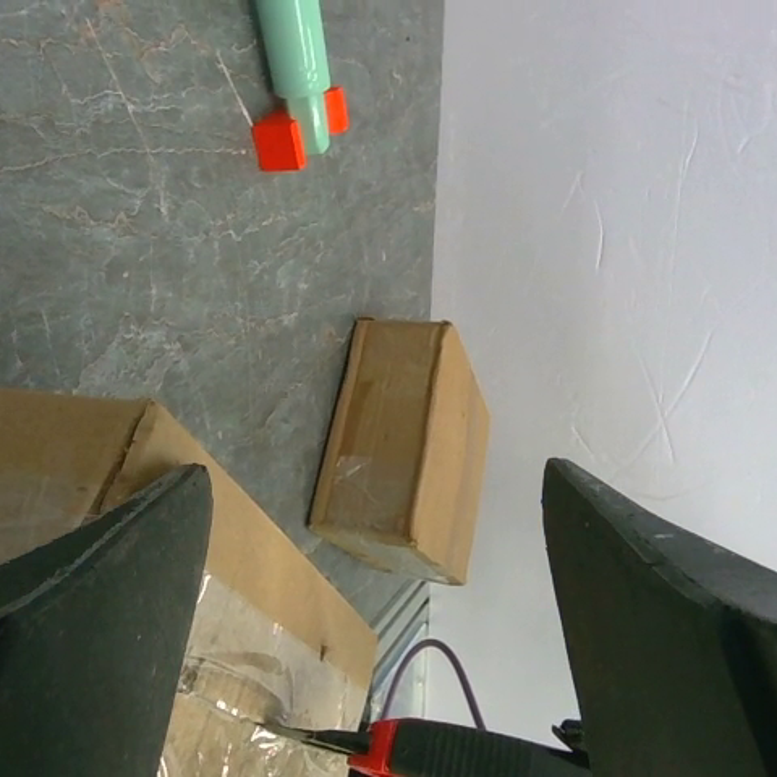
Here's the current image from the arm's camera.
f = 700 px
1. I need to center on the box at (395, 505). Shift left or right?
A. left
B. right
B.
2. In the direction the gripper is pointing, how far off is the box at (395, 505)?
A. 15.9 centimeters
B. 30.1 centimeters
A.
